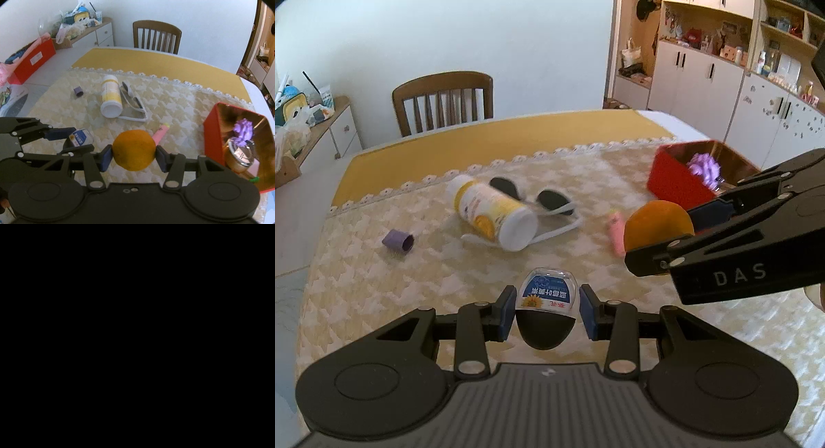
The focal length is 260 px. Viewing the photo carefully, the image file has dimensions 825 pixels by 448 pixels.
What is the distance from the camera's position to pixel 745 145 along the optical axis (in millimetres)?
1504

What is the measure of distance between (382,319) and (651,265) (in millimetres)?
225

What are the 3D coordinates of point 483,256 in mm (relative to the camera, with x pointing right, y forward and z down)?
(-63, 249, 27)

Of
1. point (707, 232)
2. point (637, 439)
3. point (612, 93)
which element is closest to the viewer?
point (637, 439)

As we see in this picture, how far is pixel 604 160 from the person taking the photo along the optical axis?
390 millimetres

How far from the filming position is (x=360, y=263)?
0.229 m

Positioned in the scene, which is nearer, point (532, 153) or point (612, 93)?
point (532, 153)

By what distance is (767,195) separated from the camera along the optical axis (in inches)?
4.44

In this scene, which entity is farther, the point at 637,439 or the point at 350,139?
the point at 350,139

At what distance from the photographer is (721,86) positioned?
1.495 meters

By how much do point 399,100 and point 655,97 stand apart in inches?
92.59

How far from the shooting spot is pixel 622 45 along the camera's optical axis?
7.738 feet

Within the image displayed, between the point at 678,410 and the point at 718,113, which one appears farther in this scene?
the point at 718,113

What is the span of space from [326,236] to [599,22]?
4.500ft

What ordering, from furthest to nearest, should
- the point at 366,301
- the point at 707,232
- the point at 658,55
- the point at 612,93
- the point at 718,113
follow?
the point at 612,93, the point at 658,55, the point at 718,113, the point at 366,301, the point at 707,232

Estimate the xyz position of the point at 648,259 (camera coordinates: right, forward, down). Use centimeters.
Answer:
(6.1, 14.7, 1.8)

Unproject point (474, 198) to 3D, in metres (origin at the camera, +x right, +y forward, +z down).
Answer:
(-0.072, 0.245, -0.031)

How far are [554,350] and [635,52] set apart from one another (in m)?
3.255

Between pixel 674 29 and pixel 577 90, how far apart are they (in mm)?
1789

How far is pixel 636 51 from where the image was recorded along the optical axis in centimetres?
236.7

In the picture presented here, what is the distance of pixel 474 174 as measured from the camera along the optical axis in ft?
1.143

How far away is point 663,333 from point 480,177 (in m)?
0.315

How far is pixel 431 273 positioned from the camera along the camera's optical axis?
0.754 ft
